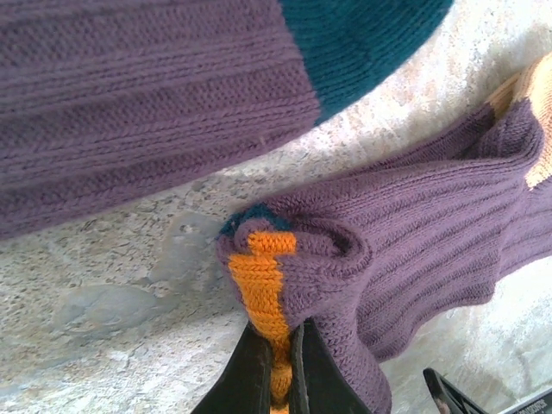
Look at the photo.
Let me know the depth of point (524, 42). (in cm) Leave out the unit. 11.8
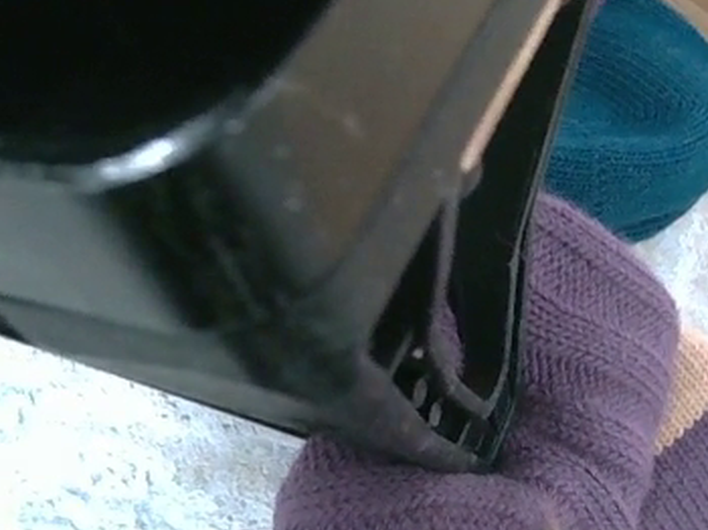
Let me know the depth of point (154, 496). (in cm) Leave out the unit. 12.5
